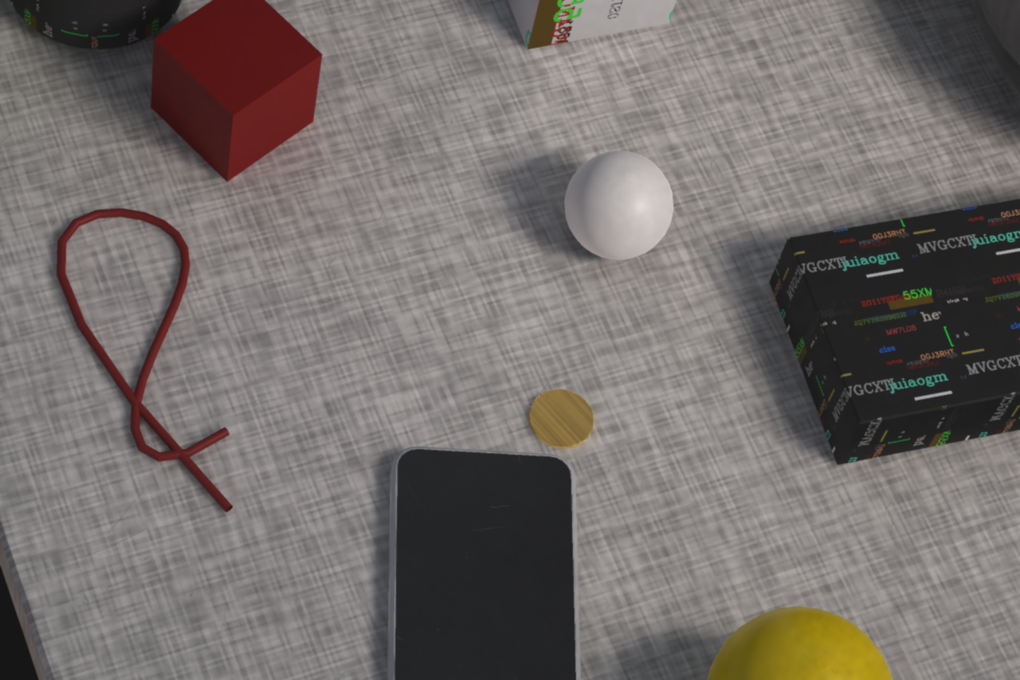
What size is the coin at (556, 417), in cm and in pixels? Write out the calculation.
Real span ≈ 2.5 cm
Endpoints: (530, 408), (591, 429)
Apparent span = sqrt((591 - 530)^2 + (429 - 408)^2) = 65 px
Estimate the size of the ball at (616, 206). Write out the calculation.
Real span ≈ 4.2 cm
Endpoints: (580, 243), (657, 166)
Apparent span = sqrt((657 - 580)^2 + (243 - 166)^2) = 109 px
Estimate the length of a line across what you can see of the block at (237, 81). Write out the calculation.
Real span ≈ 6.6 cm
Endpoints: (178, 23), (292, 136)
Apparent span = sqrt((292 - 178)^2 + (136 - 23)^2) = 161 px
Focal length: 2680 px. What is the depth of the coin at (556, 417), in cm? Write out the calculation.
Depth = focal length * real span / apparent span = 2680 * 2.5 / 65 = 103.1 cm
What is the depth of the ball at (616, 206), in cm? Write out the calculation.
Depth = focal length * real span / apparent span = 2680 * 4.2 / 109 = 103.3 cm
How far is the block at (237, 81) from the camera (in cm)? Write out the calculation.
Depth = focal length * real span / apparent span = 2680 * 6.6 / 161 = 109.9 cm
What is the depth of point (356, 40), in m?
1.102
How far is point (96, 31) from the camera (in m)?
1.064
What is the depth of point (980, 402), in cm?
101.7
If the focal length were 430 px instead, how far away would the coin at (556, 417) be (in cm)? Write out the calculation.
Depth = focal length * real span / apparent span = 430 * 2.5 / 65 = 16.5 cm
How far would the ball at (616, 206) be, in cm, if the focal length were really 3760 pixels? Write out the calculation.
Depth = focal length * real span / apparent span = 3760 * 4.2 / 109 = 144.9 cm
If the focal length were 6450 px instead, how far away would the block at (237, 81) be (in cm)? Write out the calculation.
Depth = focal length * real span / apparent span = 6450 * 6.6 / 161 = 264.4 cm
